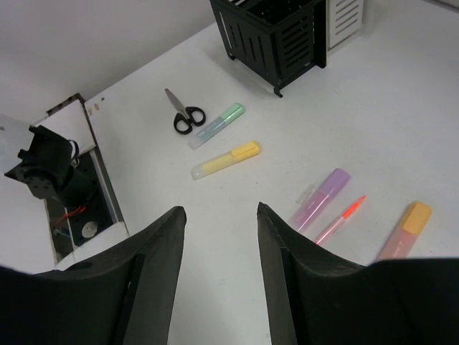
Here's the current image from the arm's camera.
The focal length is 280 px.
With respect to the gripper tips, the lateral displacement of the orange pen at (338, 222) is 14.7 cm to the right.
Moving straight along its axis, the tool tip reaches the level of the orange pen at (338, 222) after 10.8 cm.
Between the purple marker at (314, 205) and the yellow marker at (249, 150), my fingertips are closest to the purple marker.
